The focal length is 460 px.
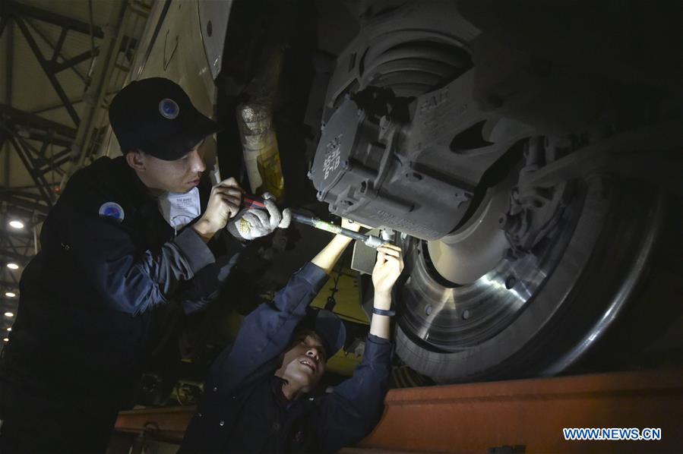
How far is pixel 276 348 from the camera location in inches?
53.4

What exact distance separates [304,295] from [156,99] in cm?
69

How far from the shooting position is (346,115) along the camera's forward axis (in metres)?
1.00

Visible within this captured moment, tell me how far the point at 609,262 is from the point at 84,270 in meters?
1.12

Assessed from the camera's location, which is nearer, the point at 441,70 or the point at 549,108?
the point at 549,108

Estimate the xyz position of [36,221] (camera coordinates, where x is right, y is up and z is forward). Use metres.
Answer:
(-4.46, 0.08, 6.67)

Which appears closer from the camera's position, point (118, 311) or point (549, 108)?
point (549, 108)

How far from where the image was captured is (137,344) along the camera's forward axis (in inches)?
47.6

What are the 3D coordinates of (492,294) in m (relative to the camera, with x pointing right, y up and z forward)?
(0.32, -0.14, 0.97)

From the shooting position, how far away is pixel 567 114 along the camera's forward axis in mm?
746

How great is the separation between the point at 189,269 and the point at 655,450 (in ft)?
3.15

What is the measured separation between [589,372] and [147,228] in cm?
108

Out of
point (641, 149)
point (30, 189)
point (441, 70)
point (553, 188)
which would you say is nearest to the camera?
point (641, 149)

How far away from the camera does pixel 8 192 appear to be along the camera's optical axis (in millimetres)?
6867

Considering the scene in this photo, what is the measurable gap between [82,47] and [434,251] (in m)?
5.31

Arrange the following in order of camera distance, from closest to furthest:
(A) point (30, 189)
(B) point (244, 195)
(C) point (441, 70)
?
1. (C) point (441, 70)
2. (B) point (244, 195)
3. (A) point (30, 189)

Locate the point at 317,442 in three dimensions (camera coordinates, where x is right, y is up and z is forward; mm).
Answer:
(-67, -616, 1308)

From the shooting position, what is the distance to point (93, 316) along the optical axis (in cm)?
113

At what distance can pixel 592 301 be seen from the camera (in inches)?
29.8

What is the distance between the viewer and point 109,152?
2758 mm

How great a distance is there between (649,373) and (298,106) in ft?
3.68

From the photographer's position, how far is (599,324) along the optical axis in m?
0.76

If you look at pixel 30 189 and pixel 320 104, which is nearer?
pixel 320 104
